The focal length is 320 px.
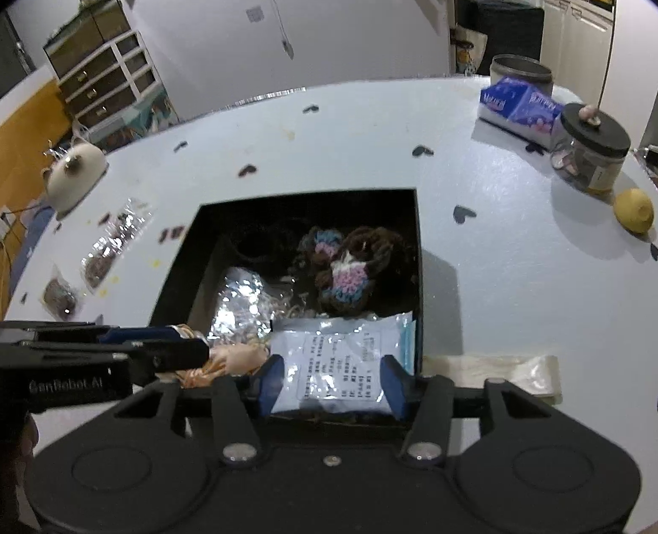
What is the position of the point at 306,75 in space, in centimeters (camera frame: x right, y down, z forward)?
(-9.1, -74.5, 105.5)

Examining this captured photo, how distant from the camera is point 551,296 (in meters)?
0.228

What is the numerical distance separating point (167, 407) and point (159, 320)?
18.4cm

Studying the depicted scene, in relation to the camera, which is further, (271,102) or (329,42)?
(329,42)

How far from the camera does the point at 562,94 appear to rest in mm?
414

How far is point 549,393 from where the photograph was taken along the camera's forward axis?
0.178m

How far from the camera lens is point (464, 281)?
257mm

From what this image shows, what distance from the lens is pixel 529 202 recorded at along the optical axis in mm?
291

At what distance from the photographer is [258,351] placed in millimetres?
200

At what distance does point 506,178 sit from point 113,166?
0.784m

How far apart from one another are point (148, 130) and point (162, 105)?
6.75 inches

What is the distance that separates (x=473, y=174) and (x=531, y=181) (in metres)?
0.074

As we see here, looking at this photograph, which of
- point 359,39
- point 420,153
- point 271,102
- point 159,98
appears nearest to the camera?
point 420,153

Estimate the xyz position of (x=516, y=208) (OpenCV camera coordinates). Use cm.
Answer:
(19.9, -6.5, 29.0)

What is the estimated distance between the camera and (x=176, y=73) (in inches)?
40.15

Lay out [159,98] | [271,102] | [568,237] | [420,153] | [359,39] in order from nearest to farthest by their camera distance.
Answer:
[568,237] → [420,153] → [271,102] → [359,39] → [159,98]

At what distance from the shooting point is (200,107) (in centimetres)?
116.5

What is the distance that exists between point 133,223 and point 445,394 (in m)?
0.493

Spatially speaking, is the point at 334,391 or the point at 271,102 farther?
the point at 271,102

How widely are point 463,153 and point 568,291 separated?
0.215m

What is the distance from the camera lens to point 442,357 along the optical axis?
221 mm

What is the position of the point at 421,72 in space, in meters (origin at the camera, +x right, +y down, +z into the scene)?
(0.347, -0.750, 1.006)

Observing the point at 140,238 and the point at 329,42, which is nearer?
the point at 140,238
